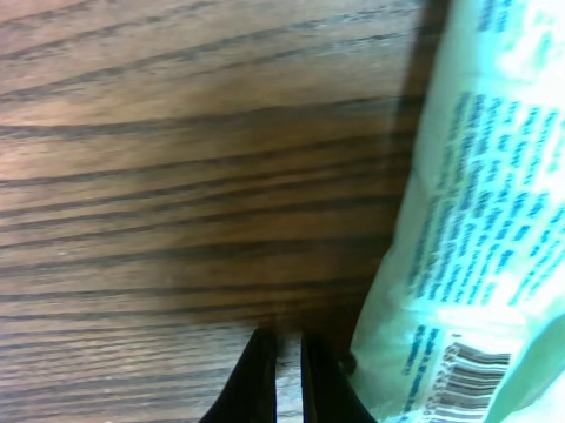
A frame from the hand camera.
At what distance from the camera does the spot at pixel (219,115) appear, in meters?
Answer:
Approx. 0.086 m.
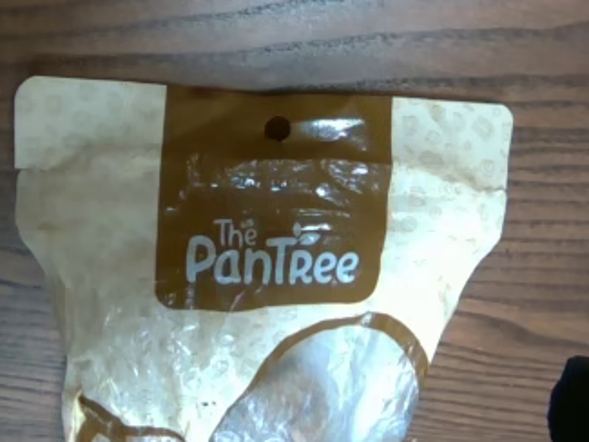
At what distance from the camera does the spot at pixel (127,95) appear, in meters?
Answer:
Approx. 0.167 m.
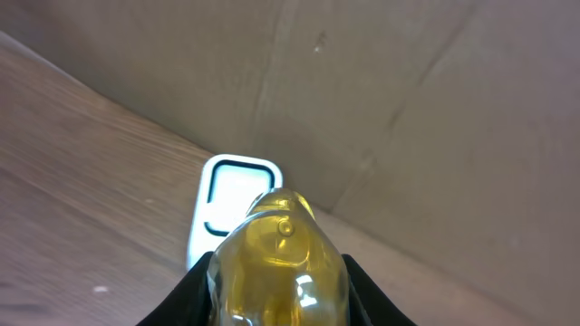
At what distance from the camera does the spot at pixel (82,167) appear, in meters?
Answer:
Approx. 0.382 m.
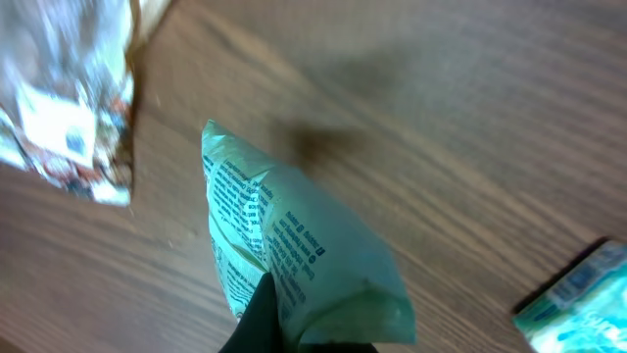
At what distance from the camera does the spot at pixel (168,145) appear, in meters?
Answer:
Approx. 0.223 m.
